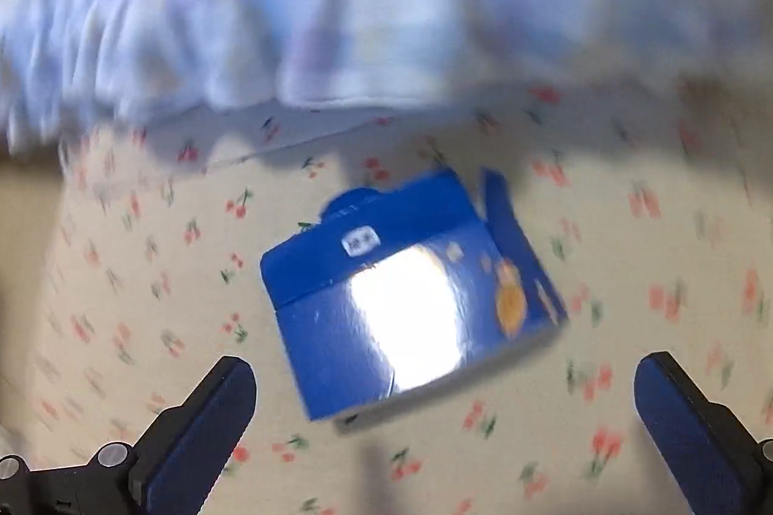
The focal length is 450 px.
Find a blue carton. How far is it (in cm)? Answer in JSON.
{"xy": [404, 289], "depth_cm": 17.3}
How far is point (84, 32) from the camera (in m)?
0.205
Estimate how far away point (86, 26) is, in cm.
20.3
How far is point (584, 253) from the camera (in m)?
0.192
